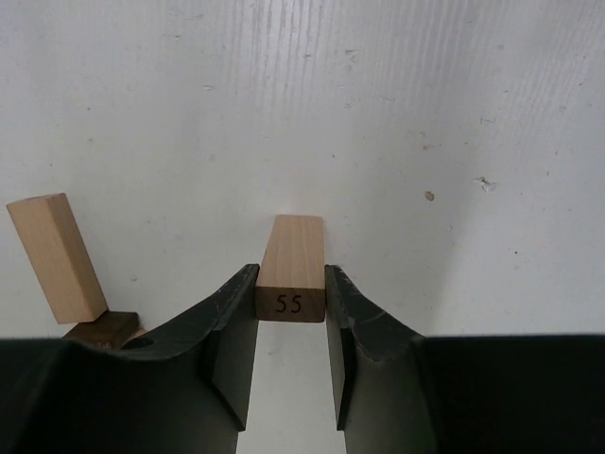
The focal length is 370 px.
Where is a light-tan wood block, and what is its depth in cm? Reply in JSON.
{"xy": [43, 219], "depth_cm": 19.6}
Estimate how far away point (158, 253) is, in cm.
21.0
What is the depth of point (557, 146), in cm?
17.2
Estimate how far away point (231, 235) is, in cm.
20.3
